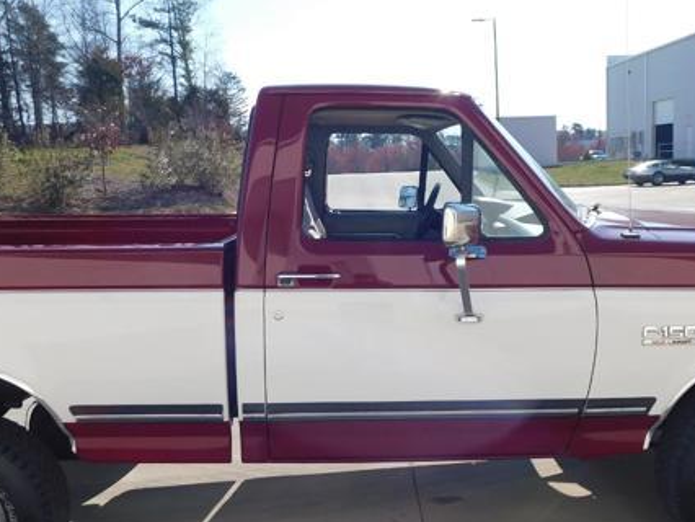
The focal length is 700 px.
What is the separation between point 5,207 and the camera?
18.1 m

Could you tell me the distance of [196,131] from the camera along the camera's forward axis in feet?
76.5

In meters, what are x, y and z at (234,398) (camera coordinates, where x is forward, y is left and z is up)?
(2.88, 0.46, -0.56)

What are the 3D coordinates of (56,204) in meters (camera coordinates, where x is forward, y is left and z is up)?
(18.33, 7.29, 1.41)

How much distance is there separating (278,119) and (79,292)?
1.04 m

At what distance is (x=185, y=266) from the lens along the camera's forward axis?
2.80 metres

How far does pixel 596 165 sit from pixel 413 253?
147ft

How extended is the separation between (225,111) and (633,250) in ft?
91.9

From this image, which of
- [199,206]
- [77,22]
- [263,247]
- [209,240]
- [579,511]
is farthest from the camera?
[77,22]

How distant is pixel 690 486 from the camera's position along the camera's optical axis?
2861mm

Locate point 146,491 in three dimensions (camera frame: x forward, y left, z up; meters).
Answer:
(4.00, 1.12, -1.29)

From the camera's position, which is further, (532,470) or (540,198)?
(532,470)

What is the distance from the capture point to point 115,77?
129 feet

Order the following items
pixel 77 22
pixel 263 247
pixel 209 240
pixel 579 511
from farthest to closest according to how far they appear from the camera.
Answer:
pixel 77 22 > pixel 209 240 > pixel 579 511 > pixel 263 247

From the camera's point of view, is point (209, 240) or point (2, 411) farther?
point (209, 240)

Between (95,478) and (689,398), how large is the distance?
10.8ft

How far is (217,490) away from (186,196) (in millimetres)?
16425

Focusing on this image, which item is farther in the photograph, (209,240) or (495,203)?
(209,240)

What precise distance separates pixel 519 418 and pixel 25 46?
4118 centimetres

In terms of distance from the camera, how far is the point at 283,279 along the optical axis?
9.15ft

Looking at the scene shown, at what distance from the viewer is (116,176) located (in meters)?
22.0

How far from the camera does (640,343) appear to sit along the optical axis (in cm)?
279

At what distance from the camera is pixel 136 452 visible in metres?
2.99
